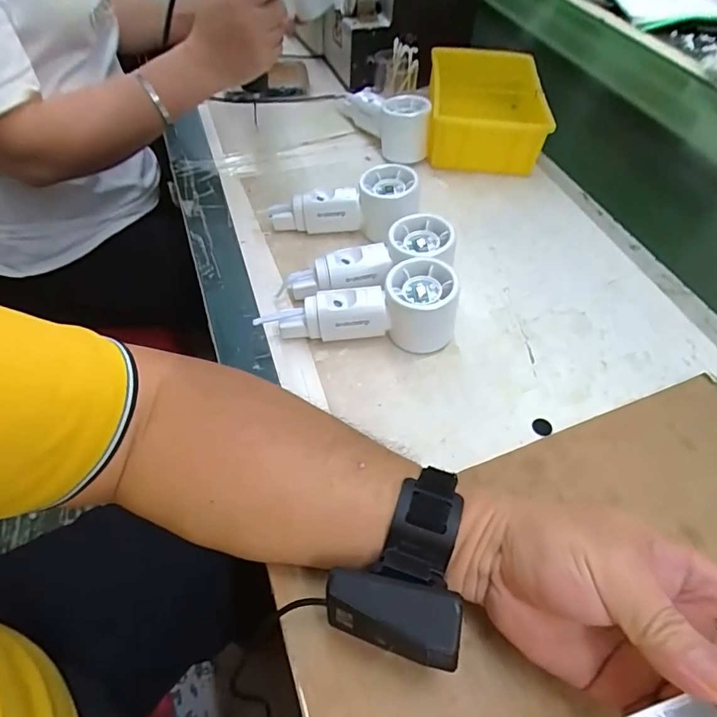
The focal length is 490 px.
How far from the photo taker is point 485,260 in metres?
0.488

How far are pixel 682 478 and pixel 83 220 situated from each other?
28.26 inches

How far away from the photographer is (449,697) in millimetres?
265

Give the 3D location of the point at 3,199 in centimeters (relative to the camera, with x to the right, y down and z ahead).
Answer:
(-43.7, -19.6, 60.5)

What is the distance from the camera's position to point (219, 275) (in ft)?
1.551

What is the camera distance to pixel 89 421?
0.248 meters

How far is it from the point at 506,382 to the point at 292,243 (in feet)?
0.843

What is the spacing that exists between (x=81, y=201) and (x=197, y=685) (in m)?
0.824

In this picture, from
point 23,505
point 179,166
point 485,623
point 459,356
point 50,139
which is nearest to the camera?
point 23,505

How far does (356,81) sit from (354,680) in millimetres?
758

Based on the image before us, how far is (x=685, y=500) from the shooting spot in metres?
0.342

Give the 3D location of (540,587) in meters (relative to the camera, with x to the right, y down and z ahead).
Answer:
(0.084, 0.106, 0.227)

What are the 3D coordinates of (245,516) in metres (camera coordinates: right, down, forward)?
(-0.062, 0.087, 0.271)

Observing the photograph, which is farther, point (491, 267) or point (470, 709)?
point (491, 267)

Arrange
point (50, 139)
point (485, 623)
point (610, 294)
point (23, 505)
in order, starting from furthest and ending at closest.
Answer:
point (50, 139)
point (610, 294)
point (485, 623)
point (23, 505)

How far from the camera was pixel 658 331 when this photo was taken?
17.33 inches

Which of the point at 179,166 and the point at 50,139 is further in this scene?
the point at 179,166

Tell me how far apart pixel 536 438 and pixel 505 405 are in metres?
0.034

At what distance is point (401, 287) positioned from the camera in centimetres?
39.2

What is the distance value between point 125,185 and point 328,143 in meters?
0.292

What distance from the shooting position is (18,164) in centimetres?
52.7

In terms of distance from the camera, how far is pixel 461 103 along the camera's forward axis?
23.71 inches

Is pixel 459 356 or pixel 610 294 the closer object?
pixel 459 356
